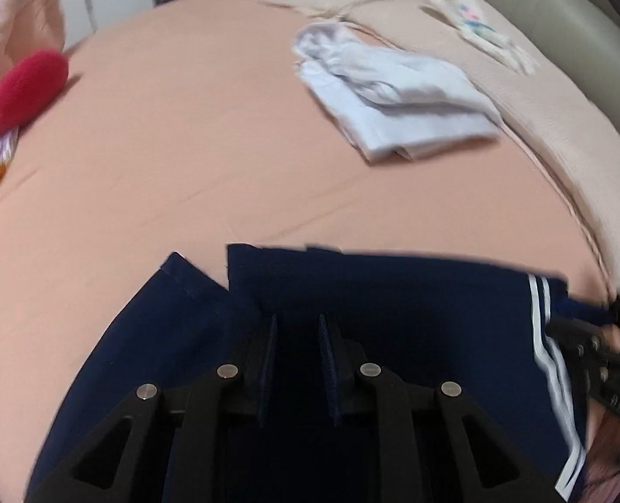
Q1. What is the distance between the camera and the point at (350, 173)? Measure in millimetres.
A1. 183

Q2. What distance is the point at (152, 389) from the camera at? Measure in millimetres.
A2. 60

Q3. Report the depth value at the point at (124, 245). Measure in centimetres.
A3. 14.1

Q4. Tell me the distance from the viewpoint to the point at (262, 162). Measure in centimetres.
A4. 18.0

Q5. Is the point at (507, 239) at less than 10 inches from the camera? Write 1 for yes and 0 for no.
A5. 1

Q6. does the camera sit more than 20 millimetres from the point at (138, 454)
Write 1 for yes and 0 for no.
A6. 1

